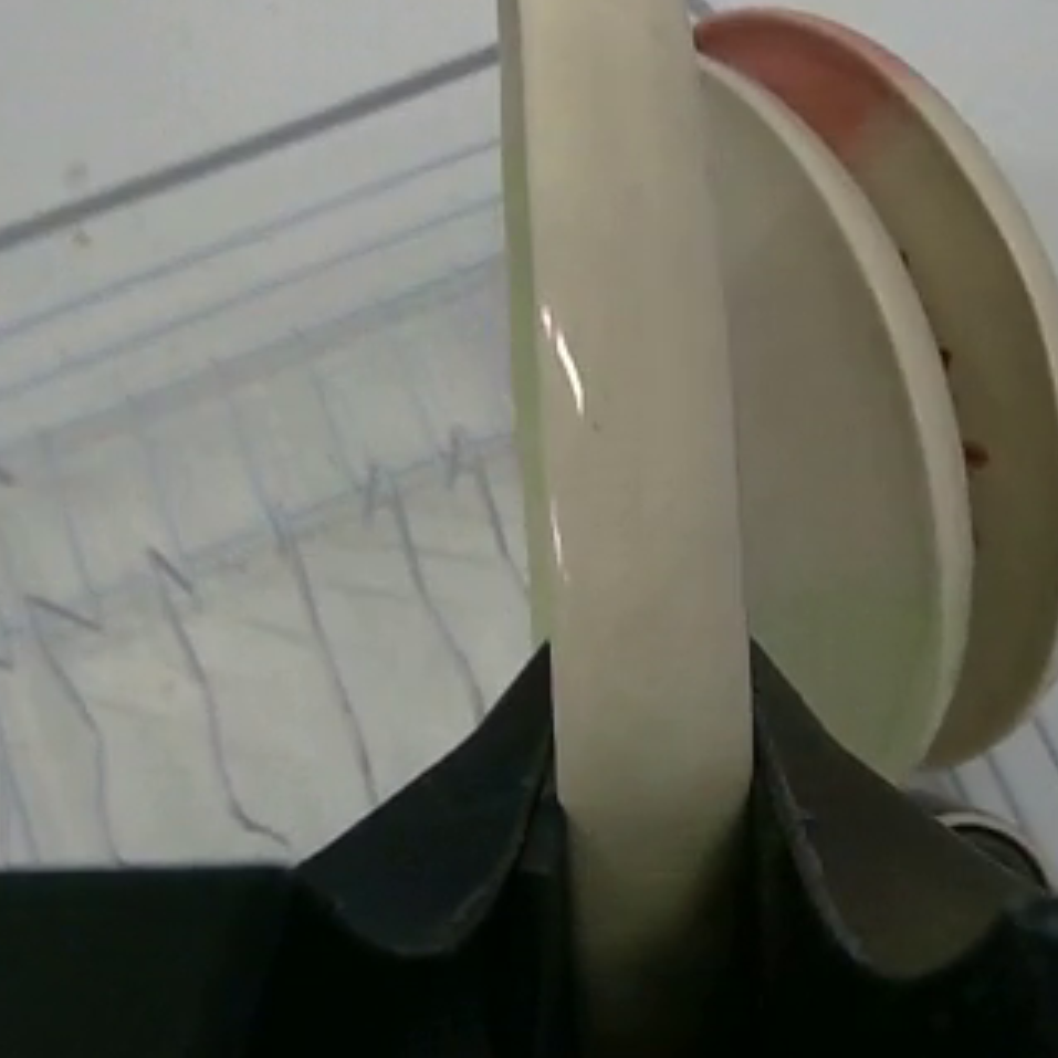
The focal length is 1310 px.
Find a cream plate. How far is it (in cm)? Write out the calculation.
Location: (926, 174)
Endpoints: (833, 24), (1046, 683)
Apparent span = √((1046 − 833)² + (683 − 24)²) = 693 px
Physical span ≈ 15.8 cm
Depth = focal length × physical span ÷ apparent span = 1310 × 15.8 ÷ 693 = 29.9 cm
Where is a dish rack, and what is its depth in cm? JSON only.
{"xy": [160, 578], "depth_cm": 44.5}
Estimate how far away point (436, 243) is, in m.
0.487
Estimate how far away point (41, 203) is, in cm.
48.7
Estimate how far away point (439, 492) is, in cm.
45.7
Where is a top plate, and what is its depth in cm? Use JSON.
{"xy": [611, 230], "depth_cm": 10.0}
